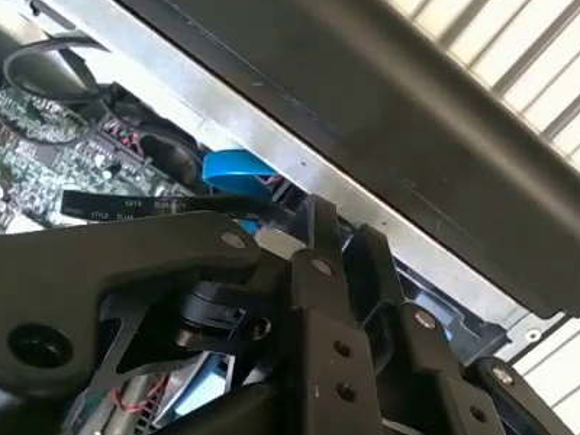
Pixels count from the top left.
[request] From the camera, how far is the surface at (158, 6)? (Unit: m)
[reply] 0.139
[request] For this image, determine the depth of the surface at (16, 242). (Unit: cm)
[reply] 8.1
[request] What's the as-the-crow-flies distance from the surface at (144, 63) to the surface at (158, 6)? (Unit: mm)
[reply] 14
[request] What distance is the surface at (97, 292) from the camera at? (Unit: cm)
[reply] 8.0
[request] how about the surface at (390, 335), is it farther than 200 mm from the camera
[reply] No.
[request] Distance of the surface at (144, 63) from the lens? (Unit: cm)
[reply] 14.6
